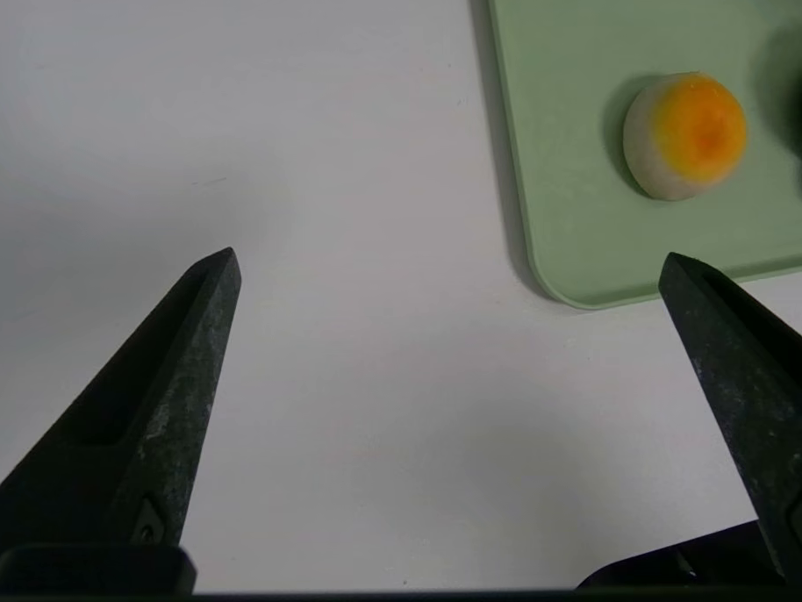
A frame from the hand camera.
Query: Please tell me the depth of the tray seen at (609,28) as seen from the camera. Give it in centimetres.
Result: 30.7 centimeters
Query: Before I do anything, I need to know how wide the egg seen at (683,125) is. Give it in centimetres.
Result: 6.3 centimeters
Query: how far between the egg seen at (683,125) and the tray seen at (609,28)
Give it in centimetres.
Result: 7.1 centimeters
